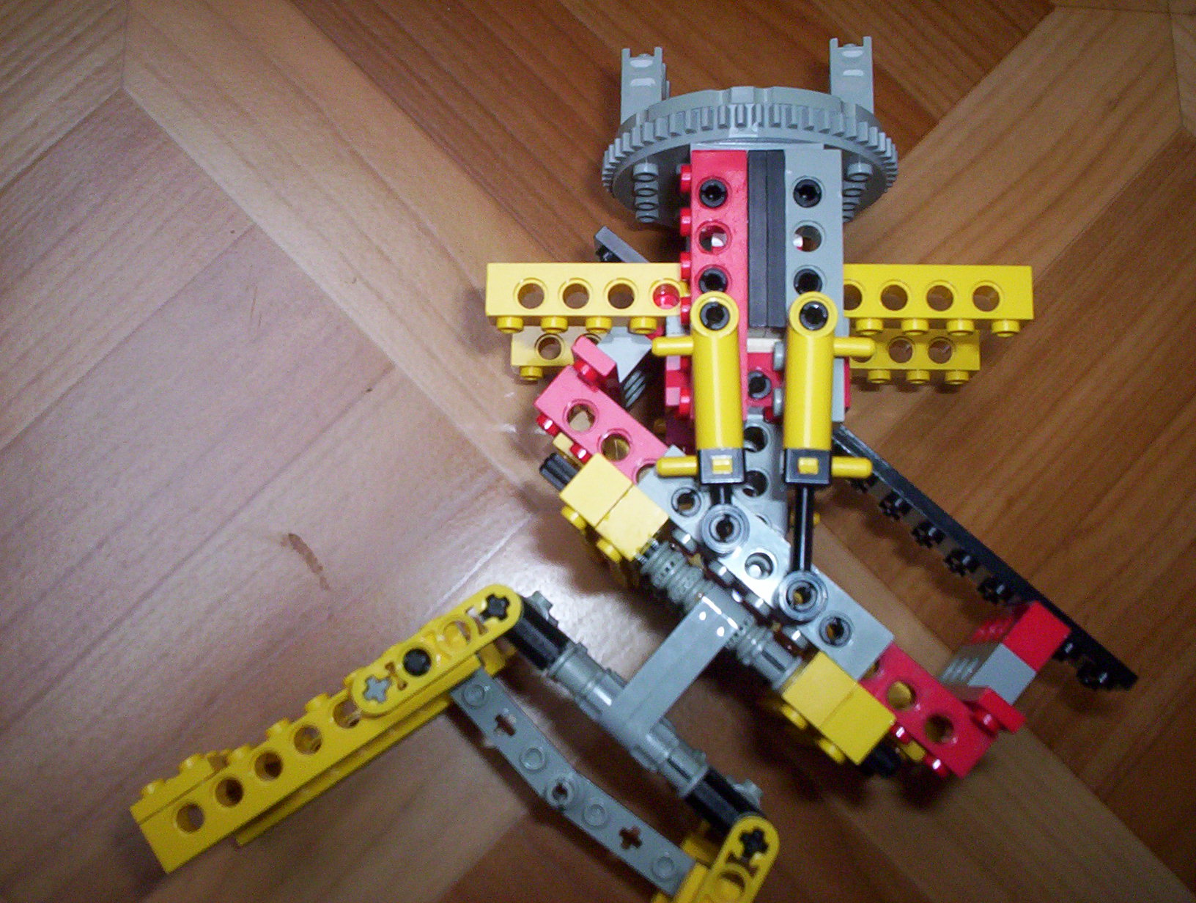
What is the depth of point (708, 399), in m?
0.212
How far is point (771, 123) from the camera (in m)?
0.252
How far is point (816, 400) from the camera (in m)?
0.211
